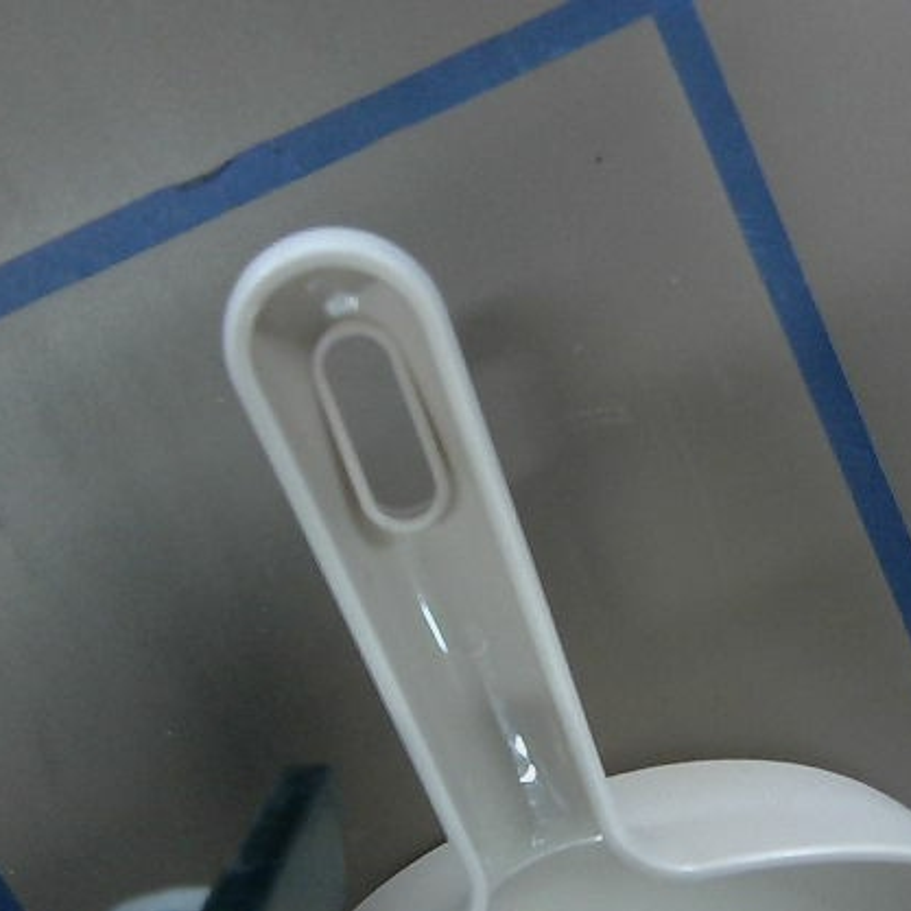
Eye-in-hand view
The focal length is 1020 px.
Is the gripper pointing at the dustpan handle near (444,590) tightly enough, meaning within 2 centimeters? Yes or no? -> No
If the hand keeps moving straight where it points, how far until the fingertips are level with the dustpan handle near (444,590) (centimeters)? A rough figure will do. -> 9
